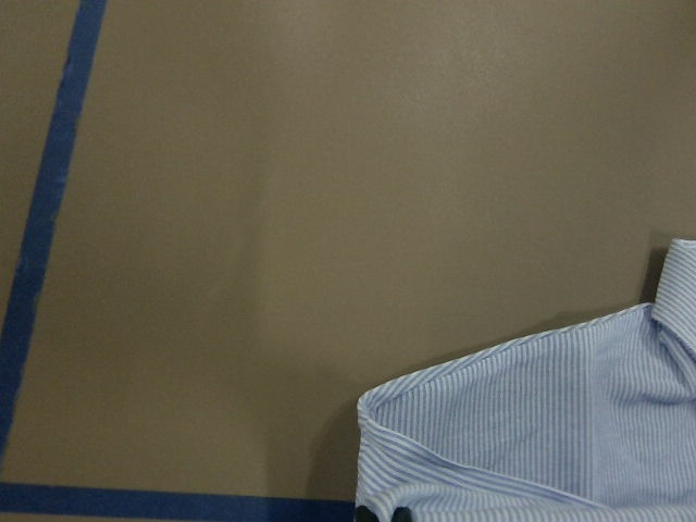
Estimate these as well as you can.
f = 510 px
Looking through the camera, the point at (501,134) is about 245 millimetres away.
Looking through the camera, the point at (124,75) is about 203 millimetres away.
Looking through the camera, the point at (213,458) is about 192 millimetres away.
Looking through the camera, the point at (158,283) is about 196 millimetres away.
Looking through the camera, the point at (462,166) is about 237 millimetres away.
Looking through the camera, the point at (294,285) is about 209 millimetres away.
